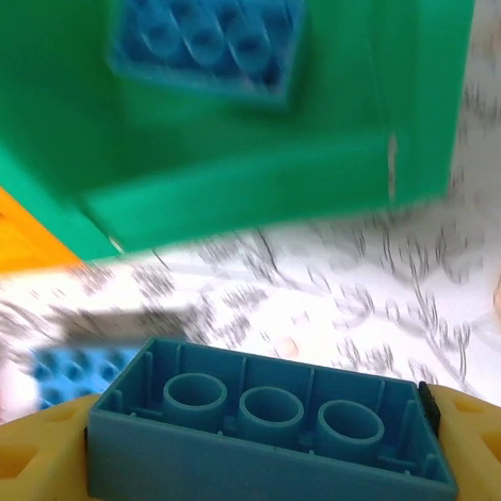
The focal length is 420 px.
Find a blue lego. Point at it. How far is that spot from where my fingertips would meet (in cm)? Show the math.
Where the fingertips would meet: at (260, 414), depth ≈ 9.3 cm
Blue lego: at (359, 426), depth ≈ 8.5 cm
Ahead = object depth − fingertip depth = 8.5 − 9.3 = -0.8 cm
Right of the fingertips ≈ 2.0 cm
Down from the fingertips ≈ -0.1 cm
Straight-line distance = √(ahead² + right² + down²) = √((-0.8)² + 2.0² + (-0.1)²) = 2.2 cm
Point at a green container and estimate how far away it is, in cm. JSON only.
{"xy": [129, 165], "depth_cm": 15.6}
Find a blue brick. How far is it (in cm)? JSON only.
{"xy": [67, 372], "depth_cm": 16.7}
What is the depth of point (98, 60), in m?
0.15
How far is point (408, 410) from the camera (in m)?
0.09
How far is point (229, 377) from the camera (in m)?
0.10
